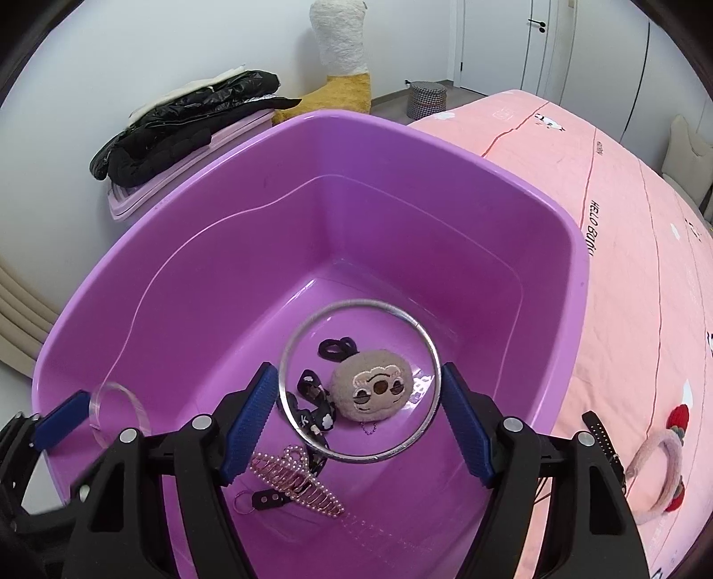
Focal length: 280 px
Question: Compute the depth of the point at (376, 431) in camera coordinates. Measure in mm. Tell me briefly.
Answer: Depth: 247 mm.

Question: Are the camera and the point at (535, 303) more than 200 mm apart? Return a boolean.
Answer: false

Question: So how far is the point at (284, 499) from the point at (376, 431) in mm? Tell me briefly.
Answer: Close to 114 mm.

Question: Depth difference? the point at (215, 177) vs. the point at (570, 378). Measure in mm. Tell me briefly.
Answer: Close to 76 mm.

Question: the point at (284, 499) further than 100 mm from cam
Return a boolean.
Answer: true

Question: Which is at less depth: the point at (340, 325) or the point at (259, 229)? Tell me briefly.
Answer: Looks like the point at (259, 229).

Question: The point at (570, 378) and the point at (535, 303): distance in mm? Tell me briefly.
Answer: ~72 mm

